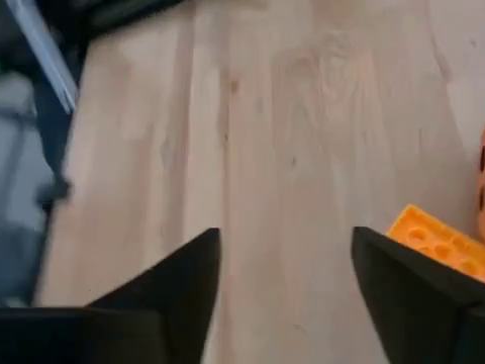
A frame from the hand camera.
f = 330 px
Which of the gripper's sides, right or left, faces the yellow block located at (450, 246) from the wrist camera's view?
right

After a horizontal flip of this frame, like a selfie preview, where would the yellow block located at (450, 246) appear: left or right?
left

